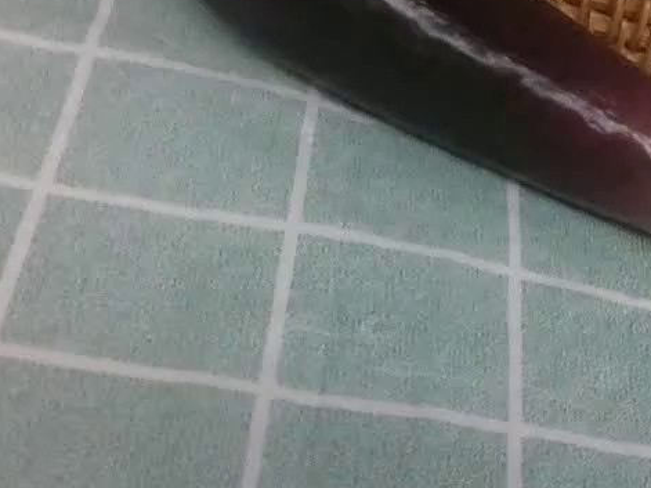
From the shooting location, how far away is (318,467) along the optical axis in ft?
0.755

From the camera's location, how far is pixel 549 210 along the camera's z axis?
0.290m

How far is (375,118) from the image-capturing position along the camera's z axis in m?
0.300

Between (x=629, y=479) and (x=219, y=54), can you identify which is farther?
(x=219, y=54)

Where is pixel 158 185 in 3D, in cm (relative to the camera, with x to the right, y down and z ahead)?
(-3.4, -1.2, 27.0)

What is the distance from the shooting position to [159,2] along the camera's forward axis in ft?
1.022

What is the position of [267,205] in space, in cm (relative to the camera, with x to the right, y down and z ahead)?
(-1.2, -0.8, 27.3)

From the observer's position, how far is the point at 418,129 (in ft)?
0.931

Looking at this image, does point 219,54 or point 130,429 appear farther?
point 219,54

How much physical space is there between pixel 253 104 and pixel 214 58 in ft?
0.054

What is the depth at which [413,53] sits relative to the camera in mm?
269

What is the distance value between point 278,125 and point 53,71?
4.9 centimetres

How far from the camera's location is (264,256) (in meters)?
0.262

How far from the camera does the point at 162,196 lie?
268mm

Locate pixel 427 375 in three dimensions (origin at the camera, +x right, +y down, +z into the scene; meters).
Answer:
(0.020, 0.026, 0.250)

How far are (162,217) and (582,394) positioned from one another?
9.4 centimetres

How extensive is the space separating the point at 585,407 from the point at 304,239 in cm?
6.9

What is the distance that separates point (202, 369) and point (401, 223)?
61 mm

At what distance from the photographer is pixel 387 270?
0.877ft

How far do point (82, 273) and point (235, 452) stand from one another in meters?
0.049

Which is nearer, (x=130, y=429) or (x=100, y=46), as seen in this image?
(x=130, y=429)
